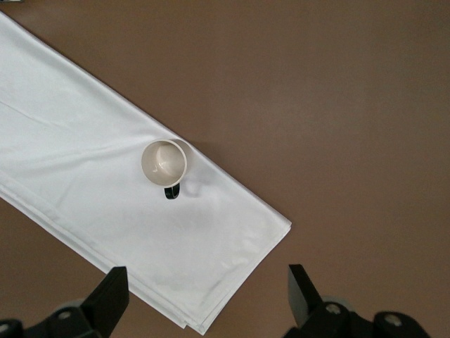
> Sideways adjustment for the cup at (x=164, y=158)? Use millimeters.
Left: 104 millimeters.
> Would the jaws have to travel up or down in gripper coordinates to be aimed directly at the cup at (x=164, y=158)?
Up.
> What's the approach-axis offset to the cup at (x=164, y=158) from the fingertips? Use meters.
0.363 meters.
